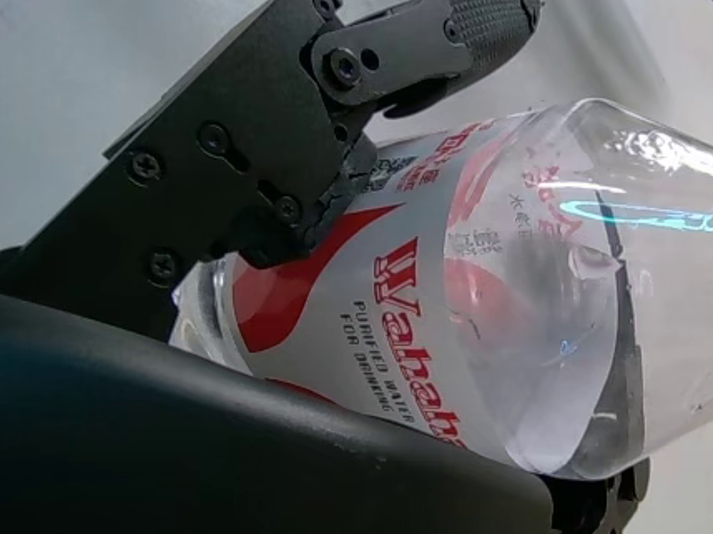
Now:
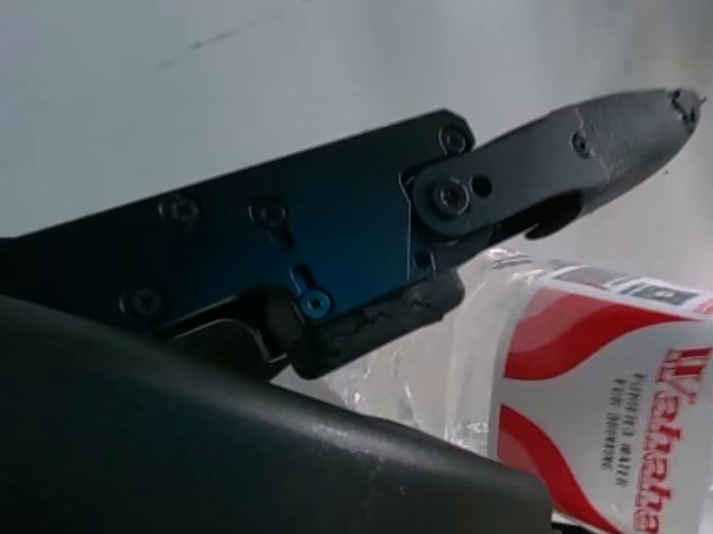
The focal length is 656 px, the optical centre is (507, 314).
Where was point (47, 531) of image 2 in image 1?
on the gripper
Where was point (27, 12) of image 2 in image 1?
out of view
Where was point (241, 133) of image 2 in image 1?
[11, 129]
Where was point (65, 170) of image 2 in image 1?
out of view
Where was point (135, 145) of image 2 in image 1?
out of view
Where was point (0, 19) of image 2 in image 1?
out of view
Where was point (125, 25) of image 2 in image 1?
out of view
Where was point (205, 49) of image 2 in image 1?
out of view
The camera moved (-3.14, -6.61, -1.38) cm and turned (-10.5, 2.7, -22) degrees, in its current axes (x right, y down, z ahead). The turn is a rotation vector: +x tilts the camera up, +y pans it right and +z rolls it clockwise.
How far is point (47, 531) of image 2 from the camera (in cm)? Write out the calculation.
Match in image 1: it moves with the camera, so can't triangulate
Depth ~ 4.7 cm
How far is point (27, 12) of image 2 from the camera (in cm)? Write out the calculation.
Match in image 1: out of view, so can't triangulate
Depth ~ 10.6 cm
